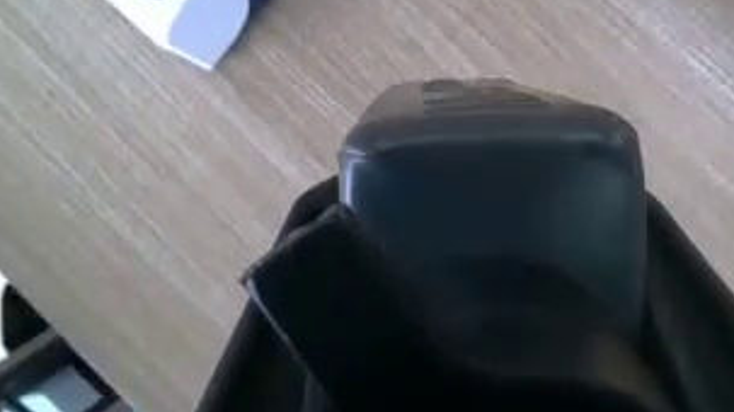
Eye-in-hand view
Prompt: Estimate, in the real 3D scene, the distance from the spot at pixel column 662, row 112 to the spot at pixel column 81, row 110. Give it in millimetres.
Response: Roughly 234 millimetres in a straight line.

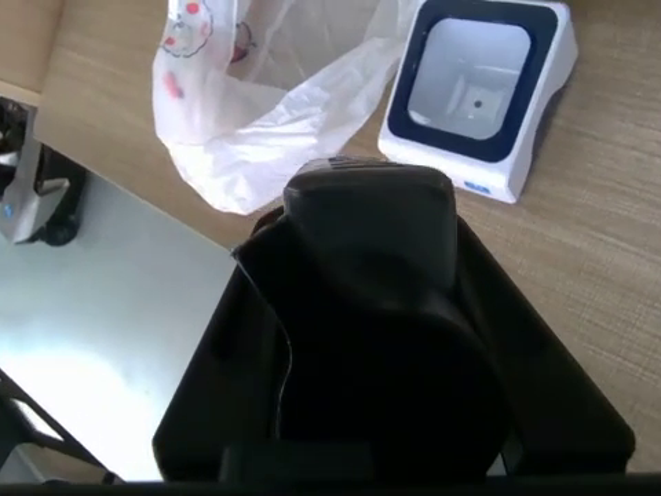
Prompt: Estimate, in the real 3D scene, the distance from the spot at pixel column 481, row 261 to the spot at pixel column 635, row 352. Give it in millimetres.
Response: Roughly 244 millimetres in a straight line.

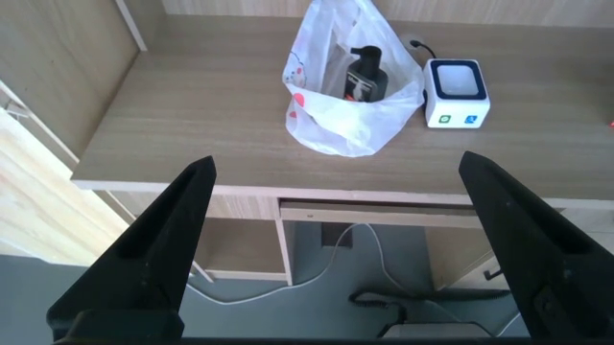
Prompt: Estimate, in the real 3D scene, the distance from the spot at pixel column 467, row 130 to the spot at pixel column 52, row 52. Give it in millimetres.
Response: Roughly 670 millimetres in a straight line.

